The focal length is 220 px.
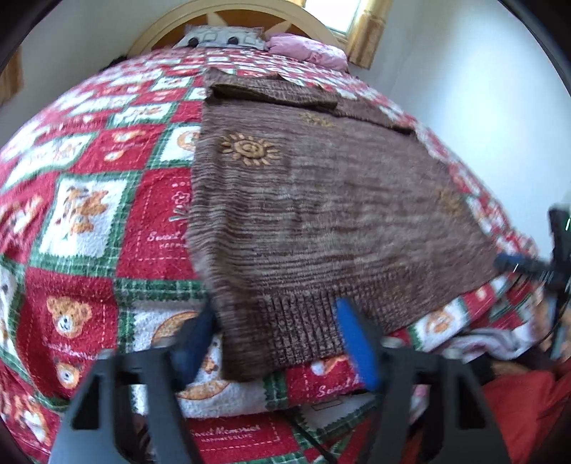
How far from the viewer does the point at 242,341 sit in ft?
0.33

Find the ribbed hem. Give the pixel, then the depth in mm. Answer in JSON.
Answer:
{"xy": [293, 325], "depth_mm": 112}

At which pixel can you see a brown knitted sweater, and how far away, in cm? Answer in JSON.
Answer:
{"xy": [321, 214], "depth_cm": 15.8}

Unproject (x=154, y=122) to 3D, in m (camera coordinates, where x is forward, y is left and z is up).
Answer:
(0.196, 0.145, 0.142)

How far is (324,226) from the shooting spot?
152mm

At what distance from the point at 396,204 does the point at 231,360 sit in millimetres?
198

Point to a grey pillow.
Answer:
(225, 38)

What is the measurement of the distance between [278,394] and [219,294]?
0.203 feet

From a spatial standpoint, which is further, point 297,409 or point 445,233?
point 445,233

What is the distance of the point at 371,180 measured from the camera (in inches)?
8.21

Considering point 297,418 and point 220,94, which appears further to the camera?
point 220,94

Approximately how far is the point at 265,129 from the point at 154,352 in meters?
0.23

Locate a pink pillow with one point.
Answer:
(307, 50)

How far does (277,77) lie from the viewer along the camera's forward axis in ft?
1.29

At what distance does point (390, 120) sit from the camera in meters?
0.41

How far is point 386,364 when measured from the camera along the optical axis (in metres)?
0.07

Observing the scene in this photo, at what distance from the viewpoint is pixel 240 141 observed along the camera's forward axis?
19.1 cm

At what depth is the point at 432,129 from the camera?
1404mm

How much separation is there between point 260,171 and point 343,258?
9.4cm

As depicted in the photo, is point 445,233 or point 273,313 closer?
point 273,313

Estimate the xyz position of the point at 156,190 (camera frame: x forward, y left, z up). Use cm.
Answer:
(13.8, 8.9, 3.9)
